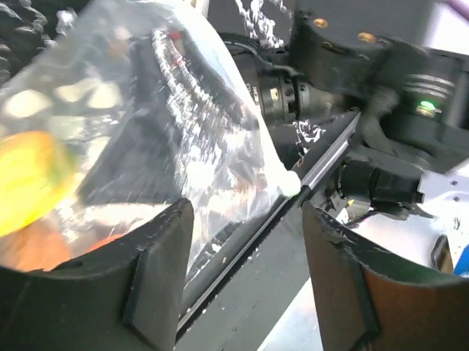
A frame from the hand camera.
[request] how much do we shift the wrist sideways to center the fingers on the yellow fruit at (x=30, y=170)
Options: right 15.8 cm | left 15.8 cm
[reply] left 15.8 cm
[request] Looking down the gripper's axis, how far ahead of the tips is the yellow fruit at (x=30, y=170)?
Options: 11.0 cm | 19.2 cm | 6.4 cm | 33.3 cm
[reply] 6.4 cm
